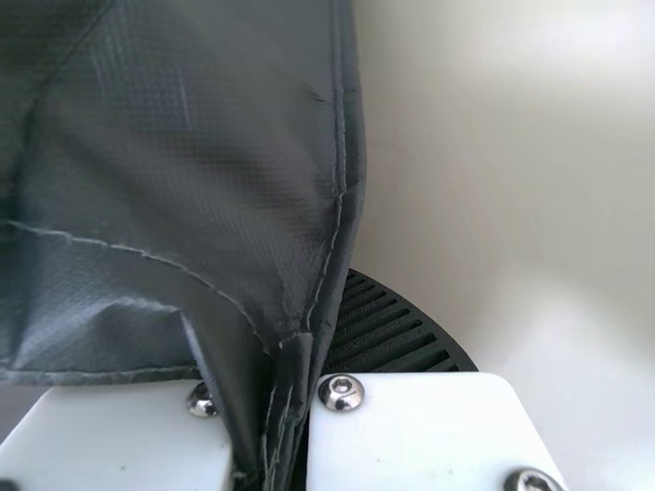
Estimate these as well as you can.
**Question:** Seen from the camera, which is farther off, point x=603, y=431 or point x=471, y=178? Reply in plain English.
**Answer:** point x=471, y=178

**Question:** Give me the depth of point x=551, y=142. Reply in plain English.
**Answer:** That's 15.8 cm.

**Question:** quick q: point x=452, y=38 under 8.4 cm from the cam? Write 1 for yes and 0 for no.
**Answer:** 0

